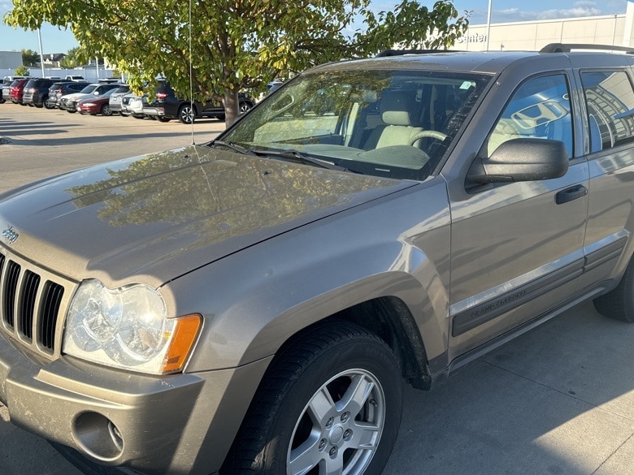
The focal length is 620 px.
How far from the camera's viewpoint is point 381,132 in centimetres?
319

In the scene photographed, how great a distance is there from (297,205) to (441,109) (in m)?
1.06

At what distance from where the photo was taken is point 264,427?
2100 millimetres

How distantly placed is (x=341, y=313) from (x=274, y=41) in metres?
4.01

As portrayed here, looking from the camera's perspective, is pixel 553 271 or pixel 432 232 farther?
pixel 553 271

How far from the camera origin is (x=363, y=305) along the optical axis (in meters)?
2.60

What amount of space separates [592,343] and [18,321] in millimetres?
3502

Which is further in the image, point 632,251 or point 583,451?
point 632,251

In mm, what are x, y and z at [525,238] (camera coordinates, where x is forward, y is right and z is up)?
(3046, 1012, -4)

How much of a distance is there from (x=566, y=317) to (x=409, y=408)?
1.84 m

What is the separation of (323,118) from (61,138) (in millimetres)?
16464

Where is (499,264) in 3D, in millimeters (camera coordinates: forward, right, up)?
(2932, 853, -125)

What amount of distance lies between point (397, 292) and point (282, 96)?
1.97 m

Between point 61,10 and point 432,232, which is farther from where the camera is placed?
point 61,10

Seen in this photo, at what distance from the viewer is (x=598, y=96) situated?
3.73 m

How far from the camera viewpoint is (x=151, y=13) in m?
5.63

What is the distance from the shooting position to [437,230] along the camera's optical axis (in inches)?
102

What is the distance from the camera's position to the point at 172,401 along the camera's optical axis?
1.90 metres

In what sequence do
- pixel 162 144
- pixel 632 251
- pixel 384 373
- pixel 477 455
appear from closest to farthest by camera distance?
pixel 384 373
pixel 477 455
pixel 632 251
pixel 162 144

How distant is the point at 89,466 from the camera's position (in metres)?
2.11

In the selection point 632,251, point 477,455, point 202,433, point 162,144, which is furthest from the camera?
point 162,144

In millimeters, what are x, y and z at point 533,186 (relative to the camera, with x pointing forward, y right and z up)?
(3068, 1060, 251)

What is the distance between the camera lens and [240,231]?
7.23ft
